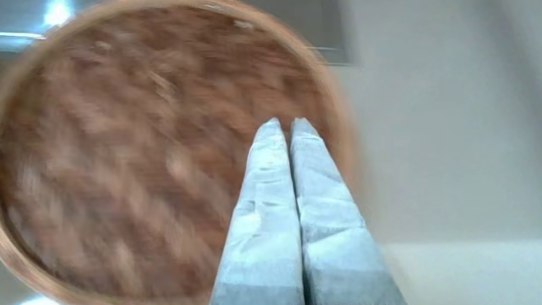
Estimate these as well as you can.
Operator: Looking at this photo, what's the depth of the lid at <147, 148>?
Robot: 25.7 cm
Operator: Which would the camera see as farther away: the spot at pixel <362, 108> or the spot at pixel <81, 207>?
Robot: the spot at pixel <362, 108>
Operator: Which has the larger depth value, the spot at pixel <399, 209> or the spot at pixel <195, 176>?
Robot: the spot at pixel <399, 209>
Operator: What's the depth to the spot at pixel <83, 71>?
Robot: 27.7 cm
Operator: Do you think the spot at pixel <140, 162> or the spot at pixel <347, 36> is closer to the camera?
Robot: the spot at pixel <140, 162>
Operator: Estimate, in the real 3D scene, the distance from the lid at <147, 148> to the spot at pixel <399, 209>.
Robot: 26.4 cm
Operator: Estimate the true distance between the spot at pixel <347, 36> and the spot at pixel <83, 71>.
Robot: 33.5 cm
